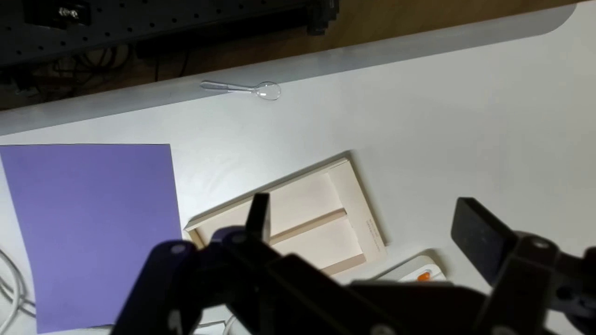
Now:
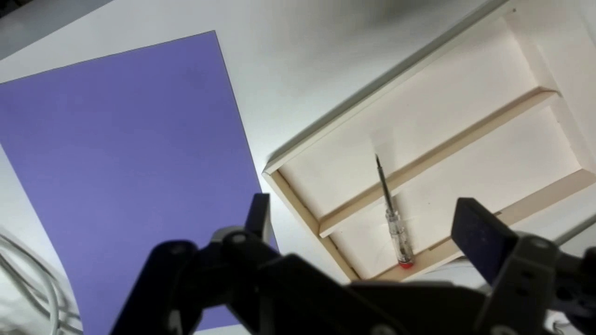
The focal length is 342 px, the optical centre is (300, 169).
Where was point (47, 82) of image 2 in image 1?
[53, 151]
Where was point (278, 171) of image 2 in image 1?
[195, 230]
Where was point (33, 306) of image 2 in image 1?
[2, 294]
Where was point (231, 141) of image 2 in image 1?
[168, 206]
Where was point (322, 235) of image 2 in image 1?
hidden
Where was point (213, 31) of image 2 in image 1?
[168, 144]
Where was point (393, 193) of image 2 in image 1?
hidden
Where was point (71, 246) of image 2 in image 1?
[41, 255]
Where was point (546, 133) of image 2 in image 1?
[346, 232]
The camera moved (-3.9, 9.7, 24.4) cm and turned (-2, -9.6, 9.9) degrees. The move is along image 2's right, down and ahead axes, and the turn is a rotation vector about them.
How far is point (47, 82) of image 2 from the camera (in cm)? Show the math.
Same point in image 1: (53, 151)
Lens distortion: small
Corrected for the turn = (53, 151) rotated by (2, 9.6, -9.9) degrees = (131, 175)
Shift in y = 175 - 82 = 93 px
Pixels from centre = 175 - 169 = 6 px
Depth = (focal length × move down - pixels from centre × move ahead) / shift = (342 × 9.7 - 6 × 24.4) / 93 = (3317.4 - 146.4) / 93 = 3171 / 93 = 34.1 cm
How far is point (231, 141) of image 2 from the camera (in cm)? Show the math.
Same point in image 1: (168, 206)
Lens distortion: small
Corrected for the turn = (168, 206) rotated by (2, 9.6, -9.9) degrees = (237, 209)
Shift in y = 209 - 141 = 68 px
Pixels from centre = 209 - 169 = 40 px
Depth = (focal length × move down - pixels from centre × move ahead) / shift = (342 × 9.7 - 40 × 24.4) / 68 = (3317.4 - 976) / 68 = 2341.4 / 68 = 34.4 cm
